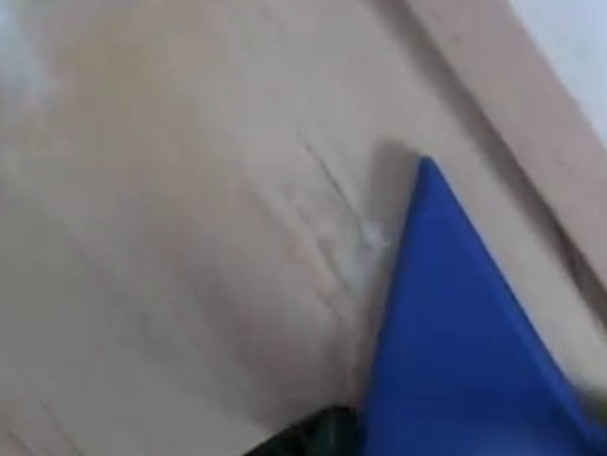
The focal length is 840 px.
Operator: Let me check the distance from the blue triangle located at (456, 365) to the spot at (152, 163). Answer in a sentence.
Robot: A straight line from the blue triangle located at (456, 365) to the spot at (152, 163) would be 47 millimetres long.
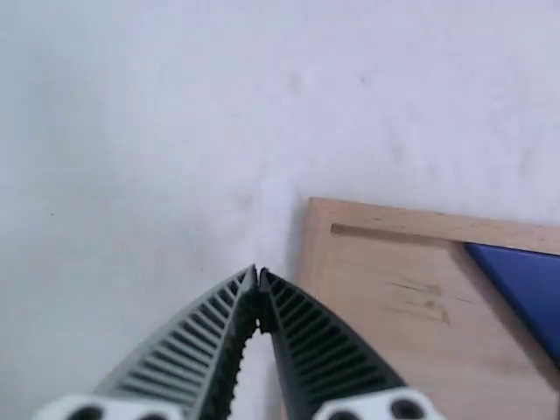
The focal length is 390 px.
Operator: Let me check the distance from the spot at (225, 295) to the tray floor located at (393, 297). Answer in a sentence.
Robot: A straight line from the spot at (225, 295) to the tray floor located at (393, 297) would be 75 millimetres long.
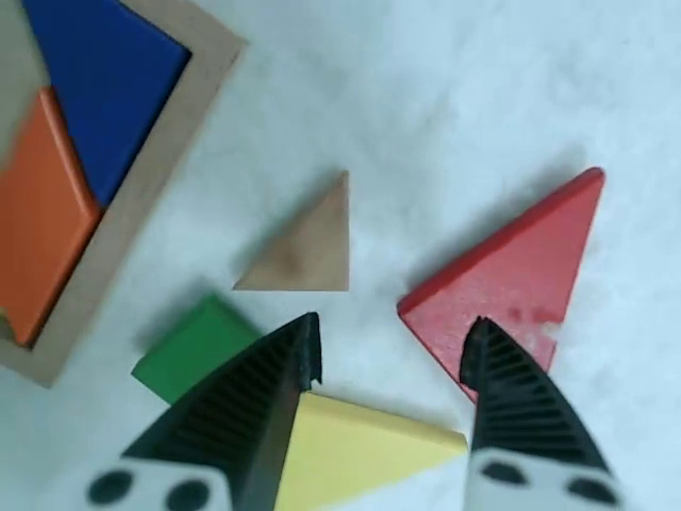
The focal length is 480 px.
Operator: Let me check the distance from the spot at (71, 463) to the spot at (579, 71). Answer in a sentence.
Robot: A straight line from the spot at (71, 463) to the spot at (579, 71) would be 202 millimetres long.
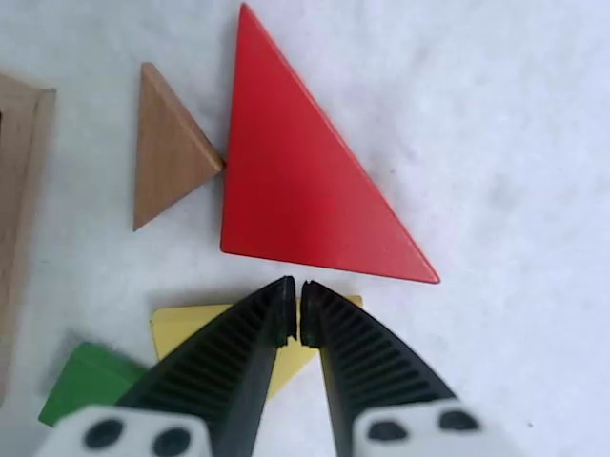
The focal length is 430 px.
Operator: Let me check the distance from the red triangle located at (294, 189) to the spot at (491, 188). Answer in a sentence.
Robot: A straight line from the red triangle located at (294, 189) to the spot at (491, 188) would be 56 millimetres long.
